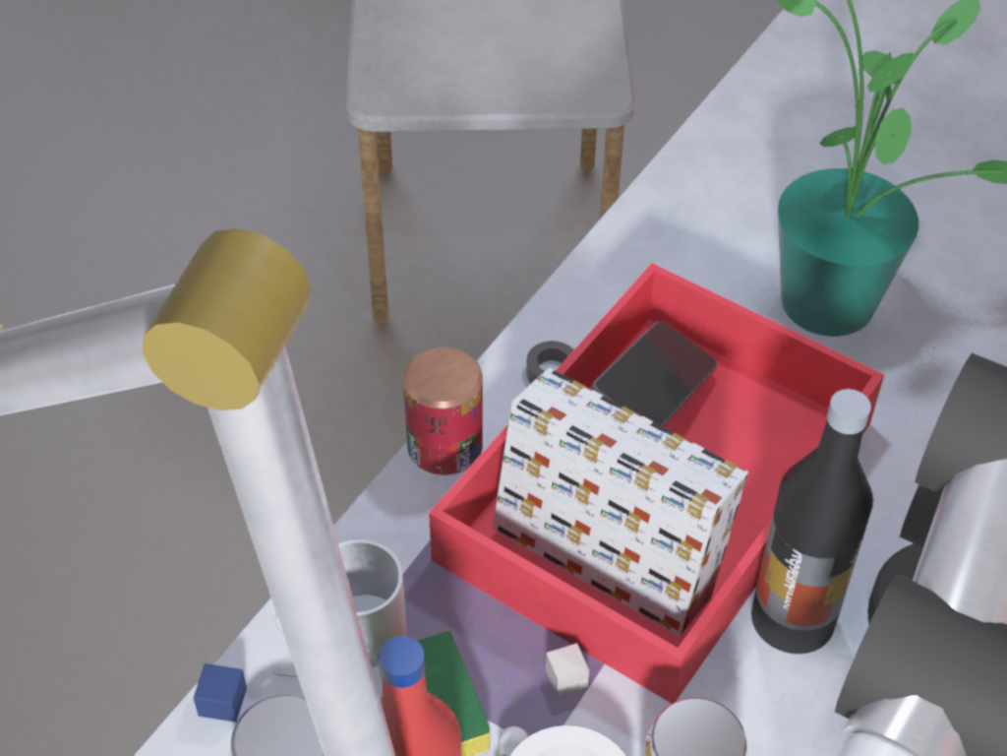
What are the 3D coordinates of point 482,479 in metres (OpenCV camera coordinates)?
(-0.019, 0.094, 1.471)

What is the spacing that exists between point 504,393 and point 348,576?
28.4cm

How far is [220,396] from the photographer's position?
701mm

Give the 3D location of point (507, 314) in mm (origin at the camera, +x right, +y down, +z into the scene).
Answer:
(8, -110, 2768)

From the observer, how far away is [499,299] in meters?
2.79

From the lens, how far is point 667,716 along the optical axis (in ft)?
4.16

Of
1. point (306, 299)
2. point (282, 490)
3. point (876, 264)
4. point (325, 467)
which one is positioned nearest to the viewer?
point (306, 299)

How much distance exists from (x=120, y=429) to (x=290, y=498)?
1.90 meters

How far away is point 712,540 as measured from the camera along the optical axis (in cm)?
134.7

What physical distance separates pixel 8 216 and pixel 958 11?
1964 millimetres

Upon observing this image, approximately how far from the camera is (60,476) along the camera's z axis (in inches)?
99.79

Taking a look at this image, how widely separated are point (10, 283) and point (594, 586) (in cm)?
170.0

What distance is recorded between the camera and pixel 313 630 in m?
0.85

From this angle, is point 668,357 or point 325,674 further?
point 668,357

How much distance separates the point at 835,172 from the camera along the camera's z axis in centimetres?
163.8

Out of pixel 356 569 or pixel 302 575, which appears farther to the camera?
pixel 356 569

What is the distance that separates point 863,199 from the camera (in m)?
1.61
